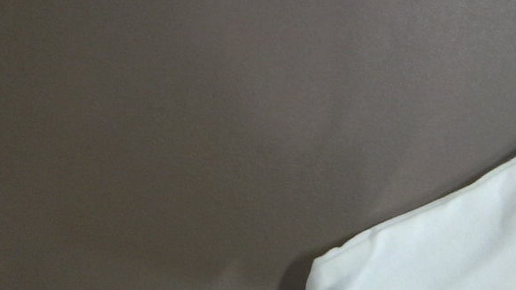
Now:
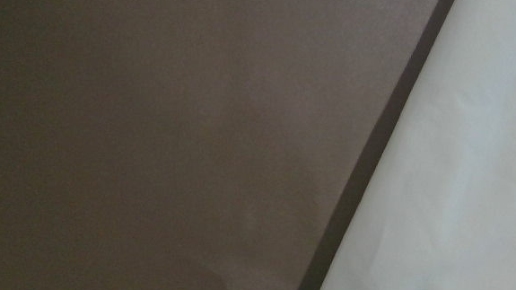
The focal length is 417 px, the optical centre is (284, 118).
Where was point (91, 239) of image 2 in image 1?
out of view
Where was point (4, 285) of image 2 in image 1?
out of view
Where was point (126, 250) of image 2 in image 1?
out of view
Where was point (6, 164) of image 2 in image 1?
out of view
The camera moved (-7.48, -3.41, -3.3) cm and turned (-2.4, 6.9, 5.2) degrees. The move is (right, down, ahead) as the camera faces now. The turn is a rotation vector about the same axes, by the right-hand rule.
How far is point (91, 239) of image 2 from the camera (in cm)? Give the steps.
In image 1: out of view, so can't triangulate
Depth by eye: about 14.6 cm
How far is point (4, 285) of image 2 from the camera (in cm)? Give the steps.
In image 1: out of view, so can't triangulate
Depth by eye: about 13.6 cm
